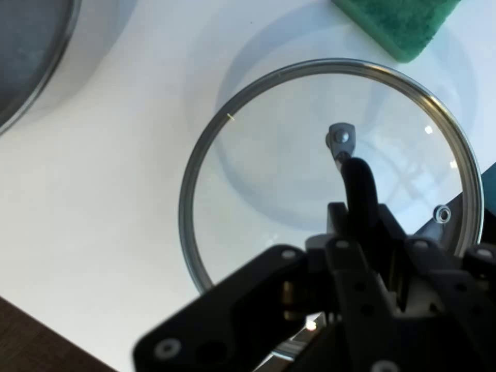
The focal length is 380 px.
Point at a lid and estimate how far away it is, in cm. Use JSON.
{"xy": [263, 182], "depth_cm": 25.0}
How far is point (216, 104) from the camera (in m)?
0.234
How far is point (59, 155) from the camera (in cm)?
22.4
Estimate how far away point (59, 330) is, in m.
0.253
